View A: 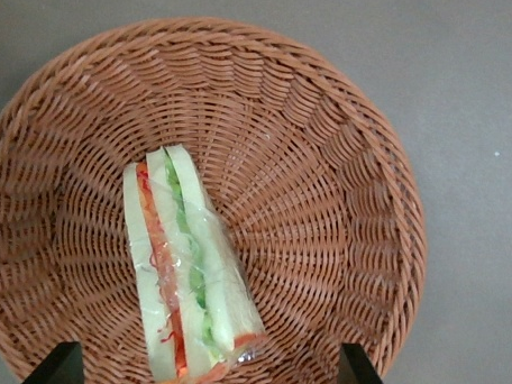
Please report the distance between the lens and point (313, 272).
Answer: 0.311 meters
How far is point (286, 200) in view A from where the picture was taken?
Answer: 0.304 meters
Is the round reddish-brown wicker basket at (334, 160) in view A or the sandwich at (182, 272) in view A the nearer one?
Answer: the sandwich
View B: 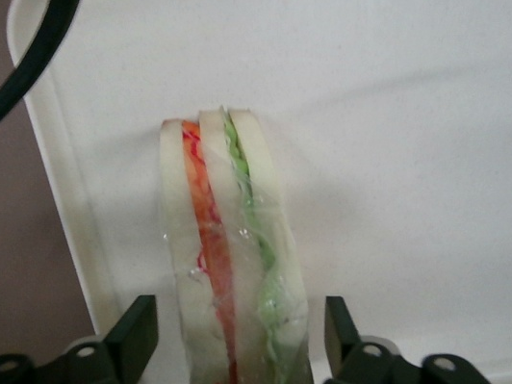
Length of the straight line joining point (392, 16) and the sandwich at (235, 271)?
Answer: 0.144 meters
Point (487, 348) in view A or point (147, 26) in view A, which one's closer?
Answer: point (147, 26) in view A
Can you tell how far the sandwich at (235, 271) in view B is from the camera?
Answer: 0.144 meters
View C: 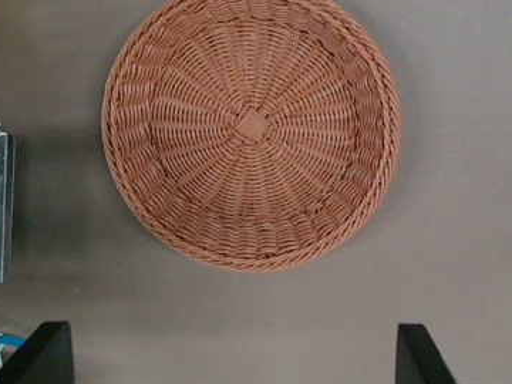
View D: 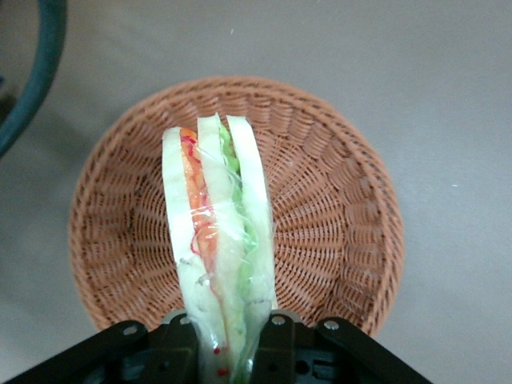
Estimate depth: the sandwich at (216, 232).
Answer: 0.121 meters
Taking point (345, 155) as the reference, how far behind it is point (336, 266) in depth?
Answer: 0.043 meters
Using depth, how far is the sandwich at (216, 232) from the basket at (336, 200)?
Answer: 0.200 meters
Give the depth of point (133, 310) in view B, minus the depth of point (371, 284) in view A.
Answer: -0.150 meters
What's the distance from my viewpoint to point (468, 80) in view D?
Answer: 0.295 meters
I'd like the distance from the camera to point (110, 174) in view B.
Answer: 0.202 meters
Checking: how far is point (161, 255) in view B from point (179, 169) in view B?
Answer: 0.068 meters
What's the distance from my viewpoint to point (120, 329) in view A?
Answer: 0.322 meters
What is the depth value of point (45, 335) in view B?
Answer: 0.225 meters
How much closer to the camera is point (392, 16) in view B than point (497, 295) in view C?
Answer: 0.451 meters
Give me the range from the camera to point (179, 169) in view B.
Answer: 0.162 meters
